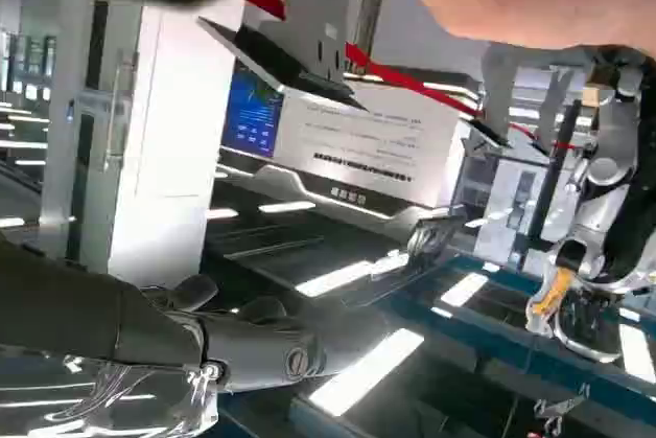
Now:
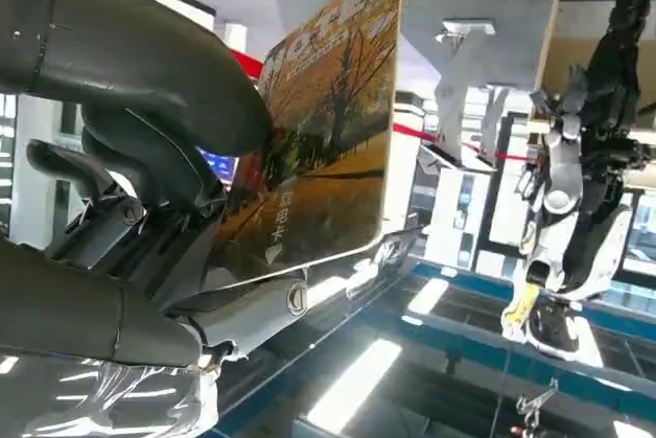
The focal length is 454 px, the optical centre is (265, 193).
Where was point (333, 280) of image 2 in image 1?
[358, 265]
